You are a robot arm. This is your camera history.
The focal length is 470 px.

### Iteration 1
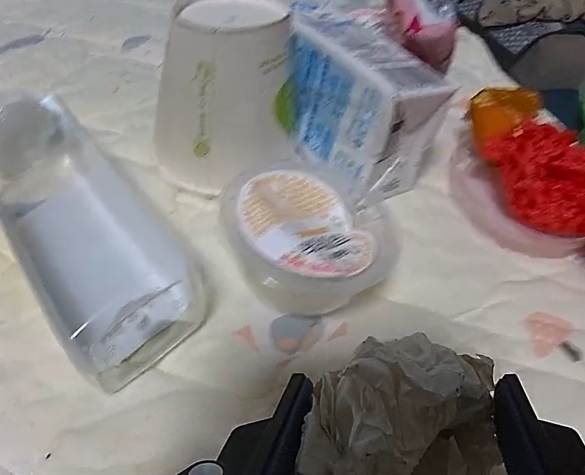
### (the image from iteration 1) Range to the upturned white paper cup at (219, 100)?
Approximately 18.9 centimetres.


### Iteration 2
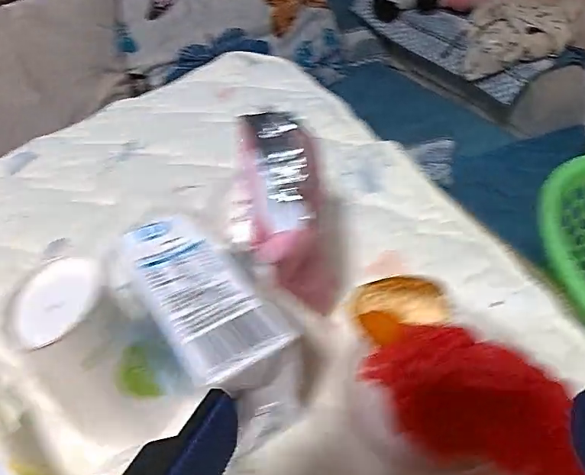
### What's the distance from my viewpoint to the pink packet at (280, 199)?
Approximately 21.7 centimetres.

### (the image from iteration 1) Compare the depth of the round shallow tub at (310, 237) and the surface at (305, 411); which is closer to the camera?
The surface at (305, 411).

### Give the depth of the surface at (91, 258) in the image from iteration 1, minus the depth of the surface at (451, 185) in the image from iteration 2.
-62.8 centimetres.


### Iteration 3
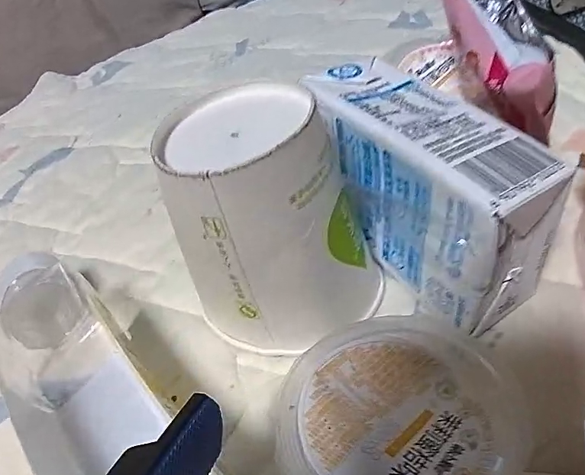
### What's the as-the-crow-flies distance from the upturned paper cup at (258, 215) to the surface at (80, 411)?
Approximately 12.3 centimetres.

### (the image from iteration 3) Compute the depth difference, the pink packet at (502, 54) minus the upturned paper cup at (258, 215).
Approximately 2.7 centimetres.

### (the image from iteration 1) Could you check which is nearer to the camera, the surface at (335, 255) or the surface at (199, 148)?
The surface at (335, 255).

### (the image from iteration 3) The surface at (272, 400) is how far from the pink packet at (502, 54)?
Approximately 15.5 centimetres.

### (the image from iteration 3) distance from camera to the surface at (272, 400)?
Approximately 16.3 centimetres.

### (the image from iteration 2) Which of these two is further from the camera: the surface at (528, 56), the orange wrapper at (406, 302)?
The surface at (528, 56).

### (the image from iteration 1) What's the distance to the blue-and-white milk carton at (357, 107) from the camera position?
Approximately 19.9 centimetres.

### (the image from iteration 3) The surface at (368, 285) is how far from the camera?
Approximately 17.5 centimetres.

